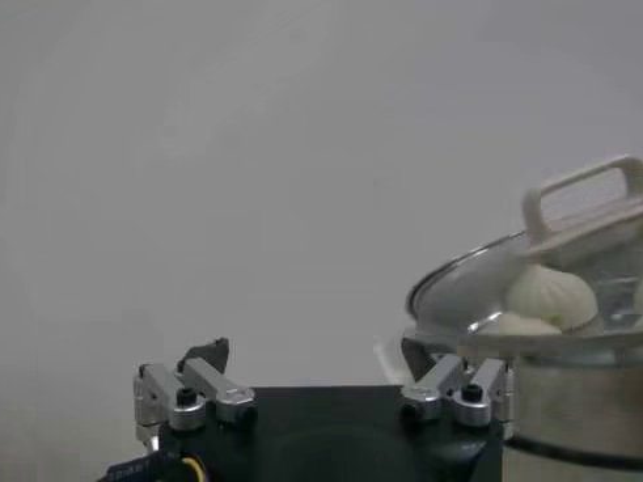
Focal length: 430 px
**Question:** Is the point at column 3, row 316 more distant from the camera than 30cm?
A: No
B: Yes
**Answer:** B: Yes

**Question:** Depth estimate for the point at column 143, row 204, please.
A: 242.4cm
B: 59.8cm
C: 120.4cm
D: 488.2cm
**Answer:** B: 59.8cm

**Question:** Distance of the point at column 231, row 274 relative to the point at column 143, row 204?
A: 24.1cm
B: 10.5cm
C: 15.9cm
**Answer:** C: 15.9cm

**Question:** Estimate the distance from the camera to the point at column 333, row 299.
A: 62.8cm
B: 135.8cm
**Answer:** A: 62.8cm

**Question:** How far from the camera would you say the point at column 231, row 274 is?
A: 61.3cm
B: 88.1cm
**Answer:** A: 61.3cm

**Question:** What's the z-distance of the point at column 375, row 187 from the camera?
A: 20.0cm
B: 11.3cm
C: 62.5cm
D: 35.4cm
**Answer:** C: 62.5cm

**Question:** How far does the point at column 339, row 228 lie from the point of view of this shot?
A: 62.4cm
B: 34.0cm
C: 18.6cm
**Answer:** A: 62.4cm

